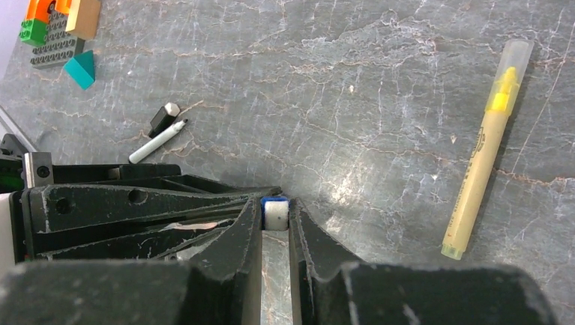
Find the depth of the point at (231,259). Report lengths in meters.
~0.078 m
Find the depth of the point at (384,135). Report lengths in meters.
~0.207 m
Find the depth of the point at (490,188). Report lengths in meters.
~0.174 m
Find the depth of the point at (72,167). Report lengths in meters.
~0.183 m
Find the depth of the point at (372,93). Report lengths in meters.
~0.215 m
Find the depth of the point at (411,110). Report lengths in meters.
~0.201 m
